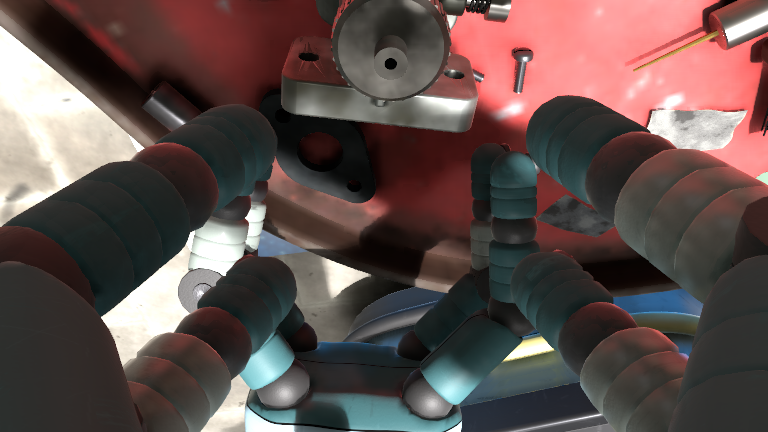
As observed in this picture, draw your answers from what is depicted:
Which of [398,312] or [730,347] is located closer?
[730,347]

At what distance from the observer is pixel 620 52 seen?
9.73 inches

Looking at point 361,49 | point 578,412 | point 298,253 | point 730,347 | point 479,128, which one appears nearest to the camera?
point 730,347

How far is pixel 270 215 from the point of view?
28.8 cm

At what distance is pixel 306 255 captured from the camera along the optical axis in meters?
0.69

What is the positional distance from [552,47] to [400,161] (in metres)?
0.08

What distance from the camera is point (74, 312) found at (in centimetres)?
6.6

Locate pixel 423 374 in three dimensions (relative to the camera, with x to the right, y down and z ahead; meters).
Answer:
(0.014, 0.057, 0.215)

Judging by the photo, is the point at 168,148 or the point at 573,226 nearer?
the point at 168,148

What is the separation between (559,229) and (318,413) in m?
0.16

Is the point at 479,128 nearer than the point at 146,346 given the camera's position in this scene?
No

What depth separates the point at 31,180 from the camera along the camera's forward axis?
2.070 ft

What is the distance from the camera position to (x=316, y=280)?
28.21 inches

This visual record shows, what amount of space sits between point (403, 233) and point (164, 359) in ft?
0.68

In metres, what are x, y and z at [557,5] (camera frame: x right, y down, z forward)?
(0.069, -0.083, 0.236)

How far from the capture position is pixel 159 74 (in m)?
0.26

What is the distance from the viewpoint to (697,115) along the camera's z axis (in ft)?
0.86

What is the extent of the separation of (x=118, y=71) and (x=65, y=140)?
404 millimetres

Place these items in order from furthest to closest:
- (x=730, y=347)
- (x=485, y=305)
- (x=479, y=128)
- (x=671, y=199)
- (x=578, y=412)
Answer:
(x=578, y=412)
(x=479, y=128)
(x=485, y=305)
(x=671, y=199)
(x=730, y=347)

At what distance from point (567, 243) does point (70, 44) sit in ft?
0.82

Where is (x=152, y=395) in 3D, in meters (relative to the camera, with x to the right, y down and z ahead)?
(-0.039, 0.031, 0.101)

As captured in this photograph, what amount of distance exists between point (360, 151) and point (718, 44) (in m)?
0.15

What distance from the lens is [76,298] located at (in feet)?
0.23
